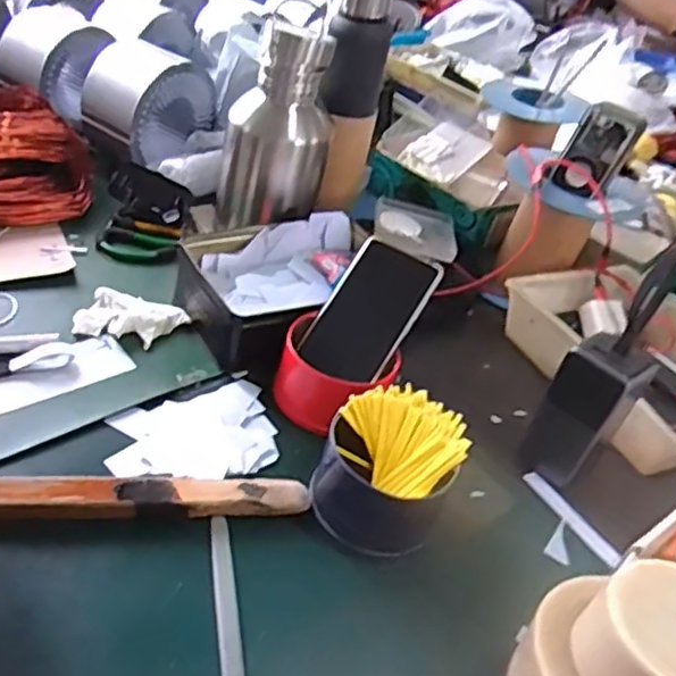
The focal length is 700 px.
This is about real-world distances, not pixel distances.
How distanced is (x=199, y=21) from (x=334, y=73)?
42.3 centimetres

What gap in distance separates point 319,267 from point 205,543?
0.358 m

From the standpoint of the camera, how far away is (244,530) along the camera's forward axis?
1.750 ft

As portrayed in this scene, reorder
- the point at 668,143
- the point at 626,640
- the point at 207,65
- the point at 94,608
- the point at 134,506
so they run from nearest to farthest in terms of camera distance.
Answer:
the point at 626,640, the point at 94,608, the point at 134,506, the point at 207,65, the point at 668,143

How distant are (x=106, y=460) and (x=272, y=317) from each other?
0.649 ft

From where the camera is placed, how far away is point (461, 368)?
75.6 centimetres

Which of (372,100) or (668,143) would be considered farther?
(668,143)

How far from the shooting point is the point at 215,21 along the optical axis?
3.779 feet

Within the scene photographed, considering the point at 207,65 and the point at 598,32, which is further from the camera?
the point at 598,32

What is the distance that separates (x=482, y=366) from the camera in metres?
0.769

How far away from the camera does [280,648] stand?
0.469 meters

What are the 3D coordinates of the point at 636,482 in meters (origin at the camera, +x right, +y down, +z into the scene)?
(0.266, 0.131, 0.689)

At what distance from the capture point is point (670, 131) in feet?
4.291

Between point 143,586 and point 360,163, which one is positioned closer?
point 143,586

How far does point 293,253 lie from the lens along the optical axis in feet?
2.555

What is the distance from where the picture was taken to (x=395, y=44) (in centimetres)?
137.7

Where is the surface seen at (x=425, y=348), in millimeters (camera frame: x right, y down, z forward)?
(89, 11, 769)

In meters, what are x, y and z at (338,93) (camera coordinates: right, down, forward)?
(-0.003, -0.290, 0.841)

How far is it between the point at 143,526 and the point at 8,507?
9.9 centimetres

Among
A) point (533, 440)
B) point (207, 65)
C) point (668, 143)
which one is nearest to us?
point (533, 440)

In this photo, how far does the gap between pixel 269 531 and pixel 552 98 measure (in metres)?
0.783

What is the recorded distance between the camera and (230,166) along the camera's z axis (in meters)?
0.823

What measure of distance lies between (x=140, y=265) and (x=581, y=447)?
0.479m
